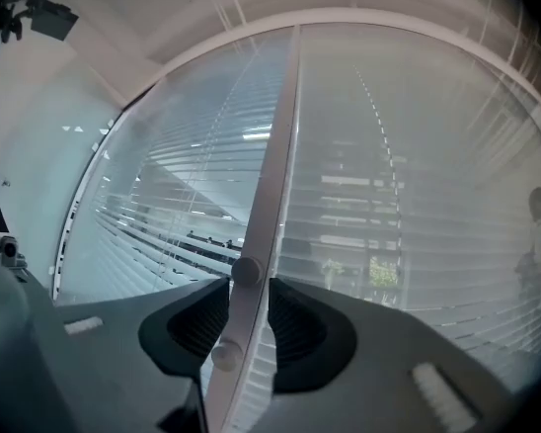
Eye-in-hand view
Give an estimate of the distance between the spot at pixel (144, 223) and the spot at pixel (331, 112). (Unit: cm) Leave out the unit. 42.0
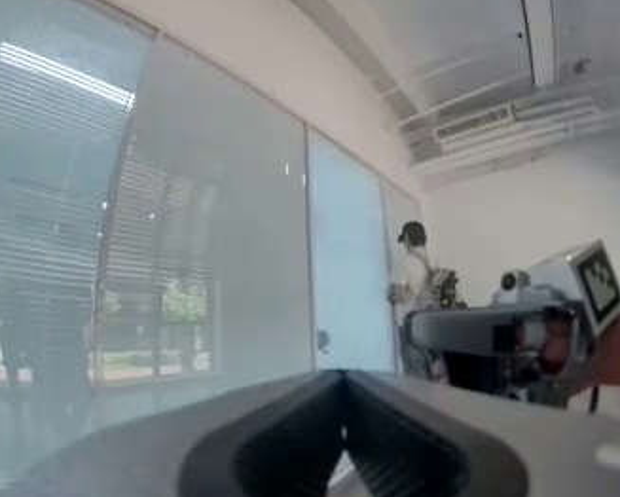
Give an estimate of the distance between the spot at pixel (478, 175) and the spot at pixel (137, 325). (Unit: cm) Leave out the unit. 348.8
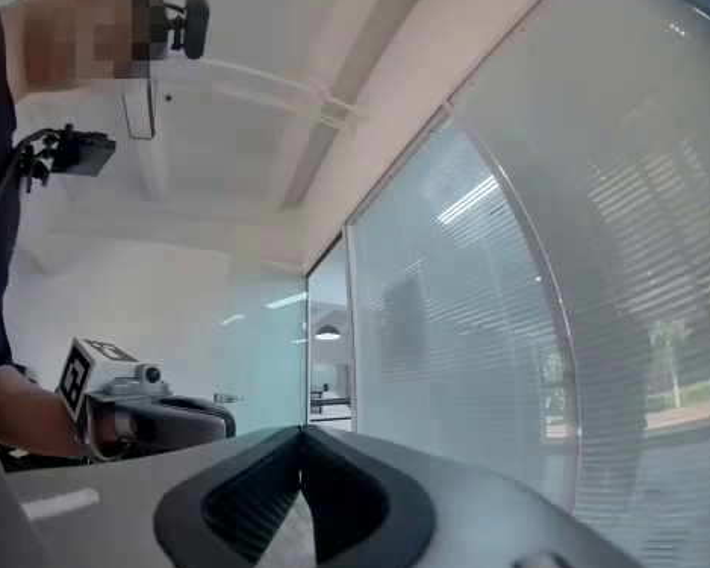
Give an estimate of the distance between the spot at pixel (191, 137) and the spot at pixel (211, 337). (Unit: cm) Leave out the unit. 189.5
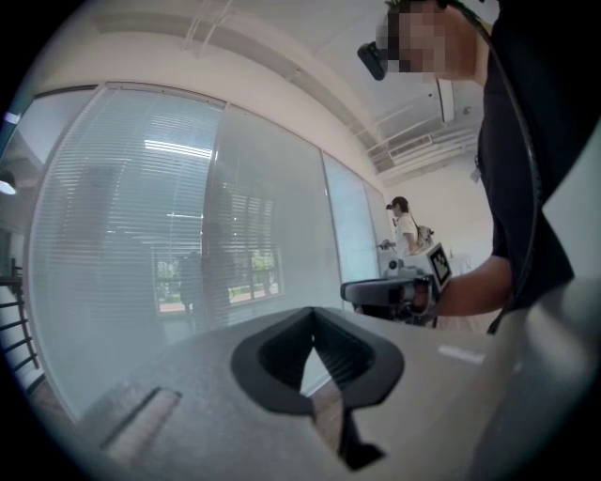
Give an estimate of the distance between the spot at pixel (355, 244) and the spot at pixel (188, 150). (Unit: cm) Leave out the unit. 159.7
